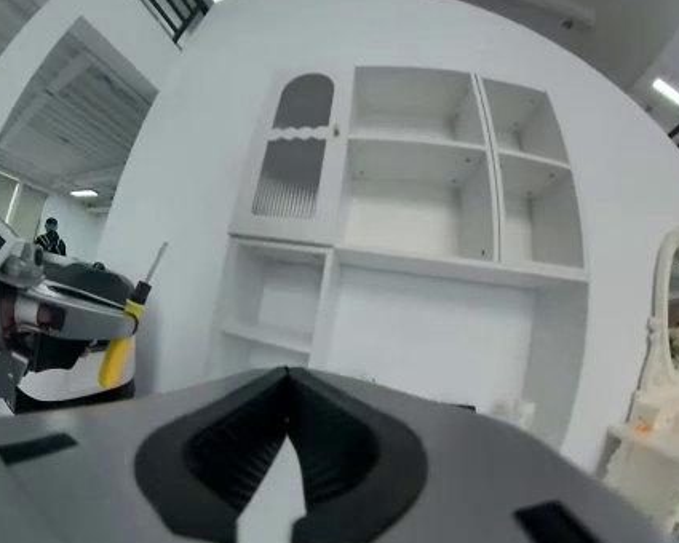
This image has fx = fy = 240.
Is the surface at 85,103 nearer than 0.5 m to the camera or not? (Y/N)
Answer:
N
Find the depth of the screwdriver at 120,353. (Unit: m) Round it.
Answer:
0.17 m
